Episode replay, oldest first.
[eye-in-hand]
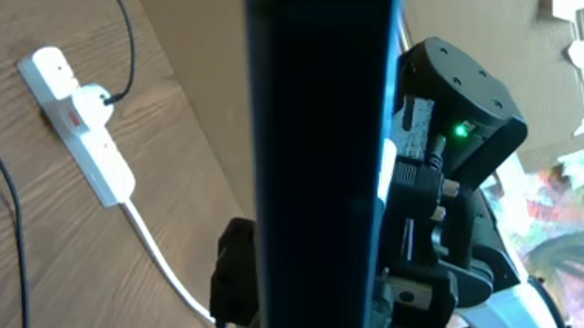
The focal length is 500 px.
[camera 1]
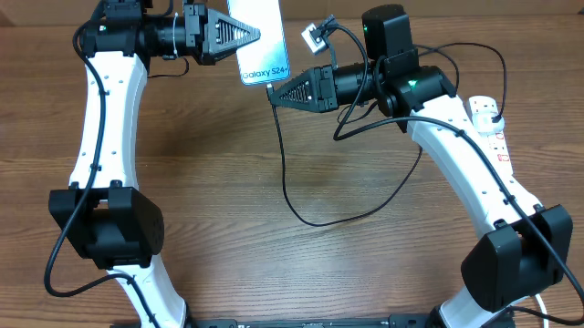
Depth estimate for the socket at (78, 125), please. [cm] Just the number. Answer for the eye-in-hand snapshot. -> 59.0
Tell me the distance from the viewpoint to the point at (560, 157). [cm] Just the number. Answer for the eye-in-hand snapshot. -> 99.6
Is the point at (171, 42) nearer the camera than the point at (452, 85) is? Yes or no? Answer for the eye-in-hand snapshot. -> no
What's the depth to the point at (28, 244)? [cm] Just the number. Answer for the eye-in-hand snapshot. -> 52.0
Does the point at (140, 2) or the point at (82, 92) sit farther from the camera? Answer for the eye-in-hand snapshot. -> point at (140, 2)
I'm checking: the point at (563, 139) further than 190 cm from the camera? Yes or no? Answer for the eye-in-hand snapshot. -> no
